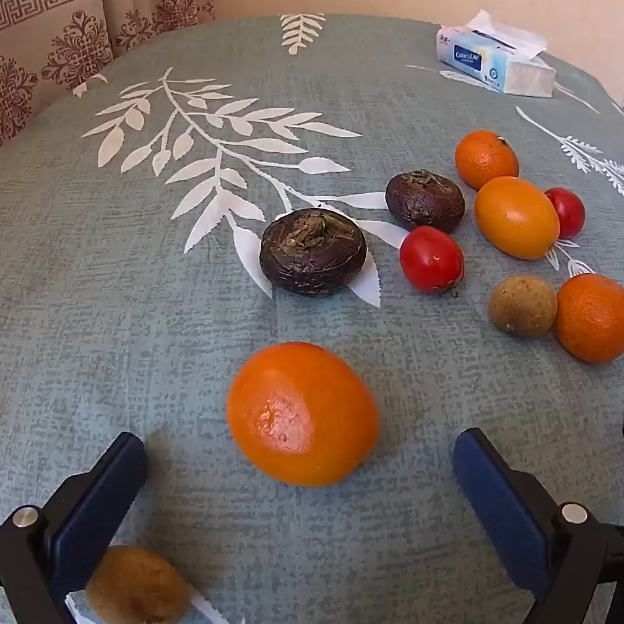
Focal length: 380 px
Query: In standard pixel coordinates, does the small tan-brown round fruit seen at column 522, row 301 have a smaller x-coordinate than the orange seen at column 302, row 416?
Result: No
Query: Put a dot at the midpoint of the small tan-brown round fruit seen at column 522, row 301 and the orange seen at column 302, row 416: is the small tan-brown round fruit seen at column 522, row 301 to the dot's right or left?
Result: Right
Query: With the tissue box seen at column 481, row 56 in the right hand and the small tan-brown round fruit seen at column 522, row 301 in the left, each pinched across its width, which hand has the larger gap between its fingers, right arm or left arm?
Result: Right arm
Query: Pushing the tissue box seen at column 481, row 56 leftward: does that bring it nearer the image centre?
Result: Yes
Query: Which of the small tan-brown round fruit seen at column 522, row 301 or the orange seen at column 302, row 416 survives longer if the picture is cropped upward from its bottom?
Result: The small tan-brown round fruit
